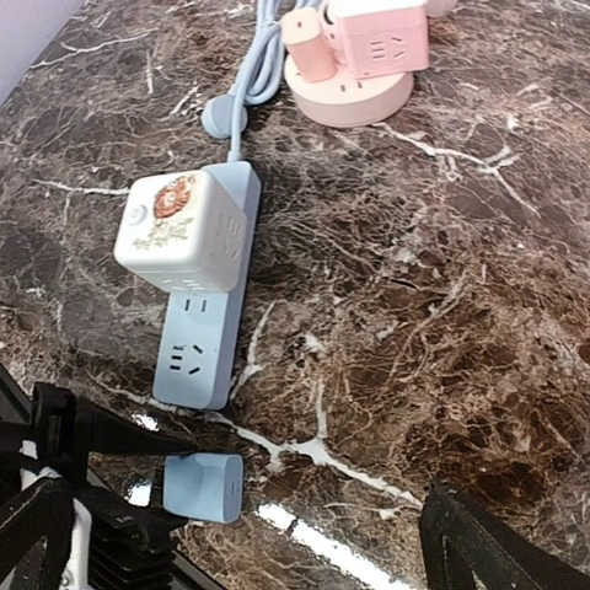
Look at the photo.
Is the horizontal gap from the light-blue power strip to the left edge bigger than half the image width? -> no
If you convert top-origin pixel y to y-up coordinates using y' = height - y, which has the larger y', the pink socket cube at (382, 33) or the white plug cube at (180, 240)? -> the pink socket cube
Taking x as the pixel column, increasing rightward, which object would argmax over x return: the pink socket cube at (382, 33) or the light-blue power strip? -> the pink socket cube
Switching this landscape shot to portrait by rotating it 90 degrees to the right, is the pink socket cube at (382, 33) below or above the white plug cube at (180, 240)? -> below
